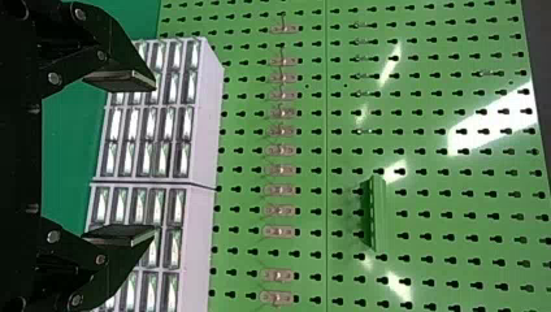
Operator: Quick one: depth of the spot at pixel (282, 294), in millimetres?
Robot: 647 mm
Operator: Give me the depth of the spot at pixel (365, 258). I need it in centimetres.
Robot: 64.3 cm
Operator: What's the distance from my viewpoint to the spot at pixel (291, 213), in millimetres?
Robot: 682 mm
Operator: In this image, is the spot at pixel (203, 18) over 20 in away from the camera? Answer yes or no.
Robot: yes
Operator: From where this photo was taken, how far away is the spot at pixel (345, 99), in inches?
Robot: 28.5 in
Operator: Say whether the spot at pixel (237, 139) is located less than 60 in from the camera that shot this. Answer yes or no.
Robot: yes
